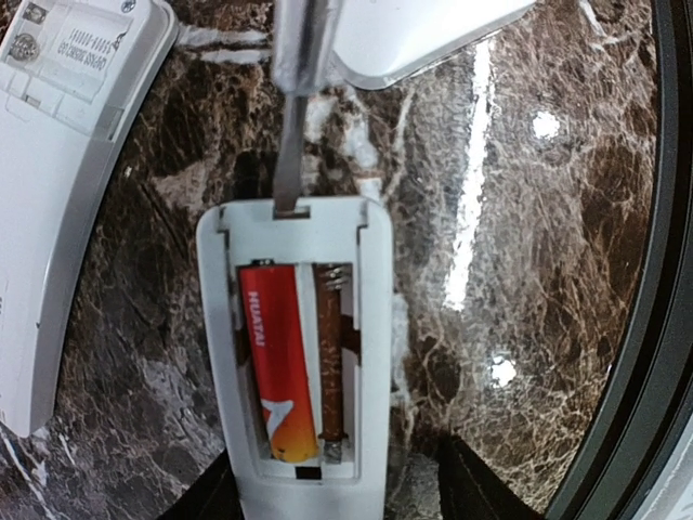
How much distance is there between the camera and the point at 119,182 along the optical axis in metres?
0.08

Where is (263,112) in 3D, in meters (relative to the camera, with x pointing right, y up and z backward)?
(-0.017, 0.034, -0.078)

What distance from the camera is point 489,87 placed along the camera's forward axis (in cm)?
7.5

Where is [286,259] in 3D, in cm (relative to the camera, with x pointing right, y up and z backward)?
(-0.9, 0.0, -6.5)

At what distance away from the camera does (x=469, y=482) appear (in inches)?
2.65

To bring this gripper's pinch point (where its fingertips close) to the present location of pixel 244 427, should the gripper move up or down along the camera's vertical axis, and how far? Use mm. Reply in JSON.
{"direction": "up", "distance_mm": 20}

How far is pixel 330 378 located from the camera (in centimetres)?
7.1

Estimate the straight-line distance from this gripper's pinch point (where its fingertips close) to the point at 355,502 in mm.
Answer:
19

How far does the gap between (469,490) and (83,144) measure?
11.1 cm

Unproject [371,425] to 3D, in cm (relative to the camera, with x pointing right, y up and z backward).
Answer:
(0.7, -3.3, -7.0)

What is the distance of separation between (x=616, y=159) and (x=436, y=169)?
5.2 centimetres

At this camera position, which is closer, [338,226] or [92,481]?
[338,226]

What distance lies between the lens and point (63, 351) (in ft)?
0.30

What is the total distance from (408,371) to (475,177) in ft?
0.16

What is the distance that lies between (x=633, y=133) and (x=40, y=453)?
0.764 feet

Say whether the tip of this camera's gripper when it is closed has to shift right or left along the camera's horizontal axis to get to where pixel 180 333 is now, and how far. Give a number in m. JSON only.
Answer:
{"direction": "left", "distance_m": 0.043}

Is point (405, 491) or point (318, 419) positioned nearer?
point (318, 419)

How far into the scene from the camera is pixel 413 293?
0.279 feet

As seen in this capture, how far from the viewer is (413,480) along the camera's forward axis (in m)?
0.10

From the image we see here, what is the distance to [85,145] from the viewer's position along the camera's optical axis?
6.5 cm

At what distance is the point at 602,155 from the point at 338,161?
6.9cm

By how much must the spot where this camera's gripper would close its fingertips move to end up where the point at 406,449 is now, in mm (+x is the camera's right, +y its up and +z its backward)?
(17, 2, -1)

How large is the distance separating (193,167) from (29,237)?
0.149ft

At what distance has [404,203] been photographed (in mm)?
81
